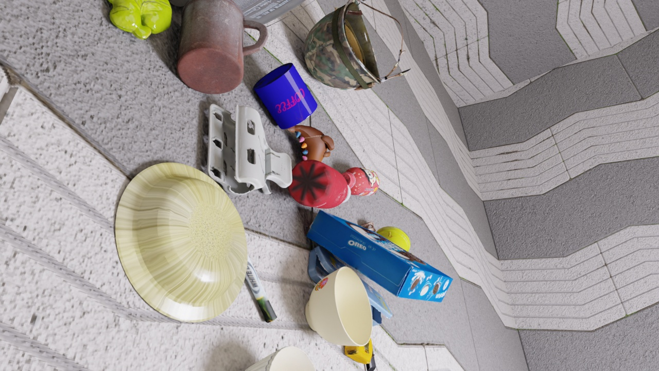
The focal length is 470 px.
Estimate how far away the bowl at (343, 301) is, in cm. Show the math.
Edges: (343, 266), (343, 346)
True size ≈ 12.1 cm
Size in the image = 346 - 266 = 80 px
Distance from the camera = focal length · true size / size in the image = 470 · 12.1 / 80 = 71.1 cm
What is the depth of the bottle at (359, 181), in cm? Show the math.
Edges: (346, 180), (379, 180)
True size ≈ 7.3 cm
Size in the image = 379 - 346 = 33 px
Distance from the camera = focal length · true size / size in the image = 470 · 7.3 / 33 = 104.0 cm
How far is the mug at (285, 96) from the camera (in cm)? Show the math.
Edges: (269, 72), (302, 121)
True size ≈ 10.4 cm
Size in the image = √((302 - 269)² + (121 - 72)²) = 59 px
Distance from the camera = focal length · true size / size in the image = 470 · 10.4 / 59 = 82.8 cm
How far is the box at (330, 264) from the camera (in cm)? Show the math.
Edges: (309, 252), (391, 317)
True size ≈ 18.4 cm
Size in the image = √((391 - 309)² + (317 - 252)²) = 105 px
Distance from the camera = focal length · true size / size in the image = 470 · 18.4 / 105 = 82.4 cm
